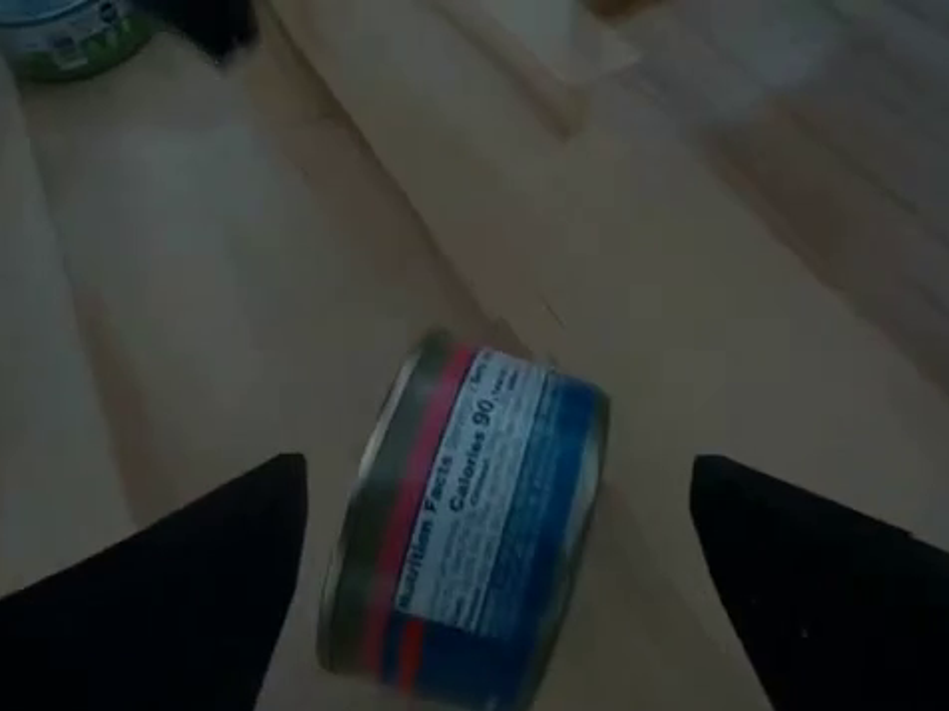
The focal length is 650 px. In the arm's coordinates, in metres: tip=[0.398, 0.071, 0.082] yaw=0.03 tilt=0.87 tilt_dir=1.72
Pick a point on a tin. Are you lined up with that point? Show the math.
Tin: pixel (463, 522)
Going straight down, the gripper lands at: (507, 496)
Gap right in the image ≈ -0.008 m
Gap up in the image ≈ -0.004 m
Image right, in the arm's axes = (cos(yaw), sin(yaw)) = (cos(0.03), sin(0.03)) = (1.000, 0.030)
Image up, in the arm's axes = (-sin(yaw), cos(yaw)) = (-0.030, 1.000)
Move = gap right × image right + gap up × image up = -0.008 × (1.000, 0.030) + (-0.004) × (-0.030, 1.000) = (-0.008, -0.004) m
Goal = tip + move = (0.398, 0.071) + (-0.008, -0.004) = (0.390, 0.067) m
Length of the move = √((-0.008)² + (-0.004)²) = 0.009 m
Lined up (within 0.02 m)? 0.009 < 0.02, so yes
